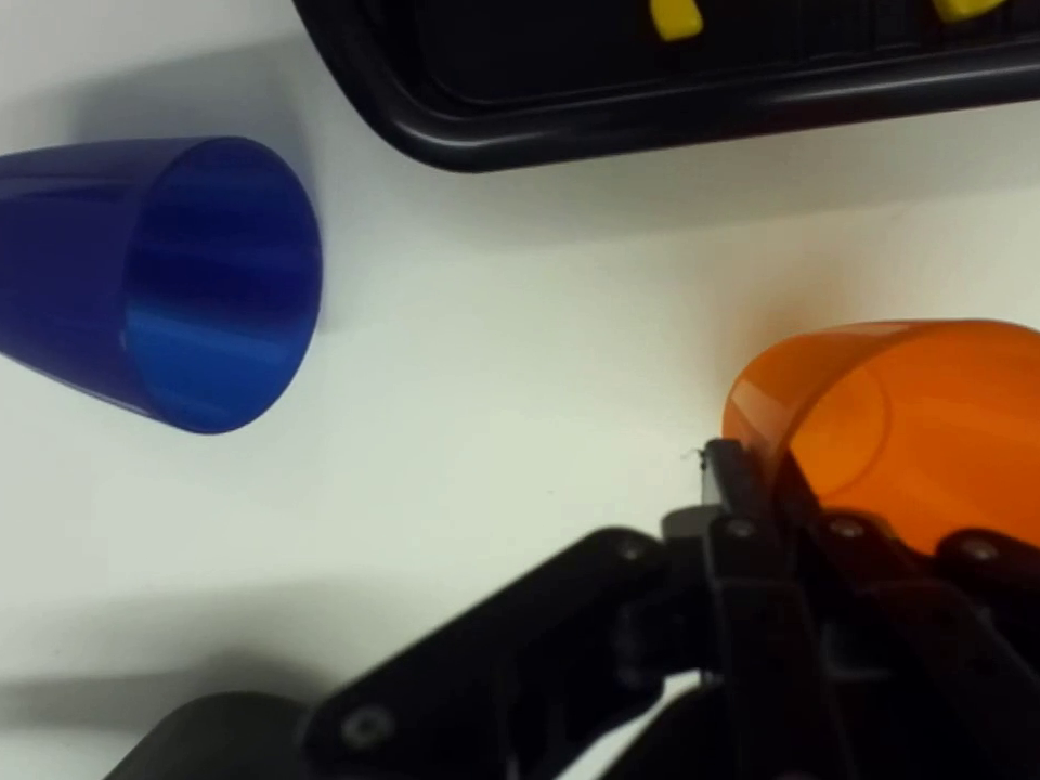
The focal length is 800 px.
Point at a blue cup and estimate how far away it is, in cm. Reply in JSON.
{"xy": [42, 250], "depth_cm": 18.3}
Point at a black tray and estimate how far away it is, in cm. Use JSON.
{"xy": [661, 129], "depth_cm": 19.8}
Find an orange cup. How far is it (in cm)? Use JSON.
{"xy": [1016, 434], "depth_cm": 18.7}
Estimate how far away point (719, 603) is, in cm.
10.1
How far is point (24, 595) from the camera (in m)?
0.295
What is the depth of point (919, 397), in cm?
21.5
